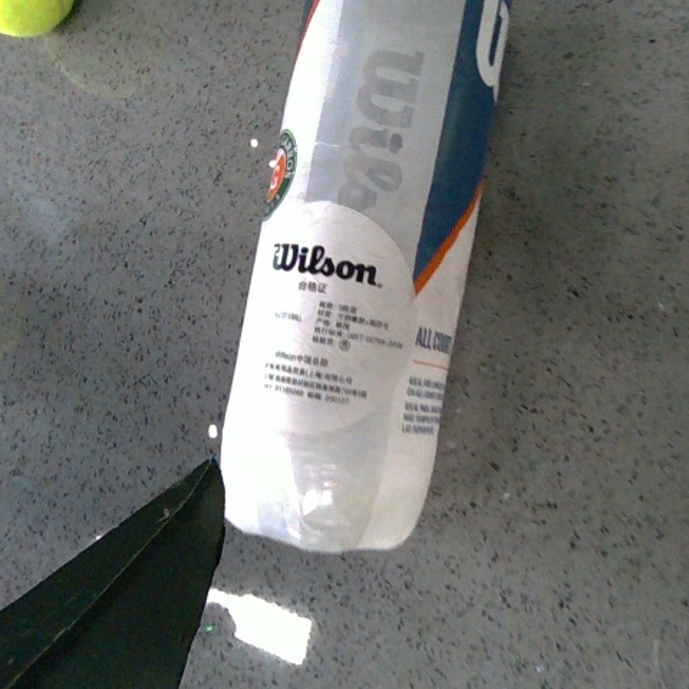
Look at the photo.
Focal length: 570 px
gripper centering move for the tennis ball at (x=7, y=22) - Left 22 cm; up 7 cm.
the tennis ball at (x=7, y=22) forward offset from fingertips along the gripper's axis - 27 cm.
